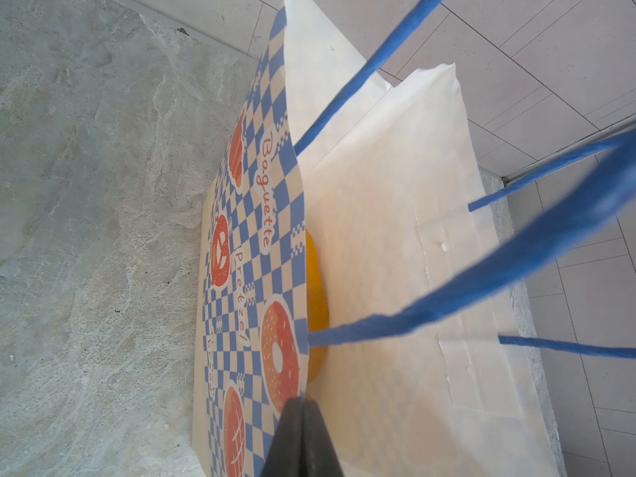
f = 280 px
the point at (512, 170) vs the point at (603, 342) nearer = The point at (603, 342).
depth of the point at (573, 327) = 28.3 inches.
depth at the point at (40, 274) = 10.2 inches.
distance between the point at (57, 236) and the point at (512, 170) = 39.7 inches.
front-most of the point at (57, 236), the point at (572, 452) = The point at (57, 236).
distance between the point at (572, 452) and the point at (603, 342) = 9.7 inches.
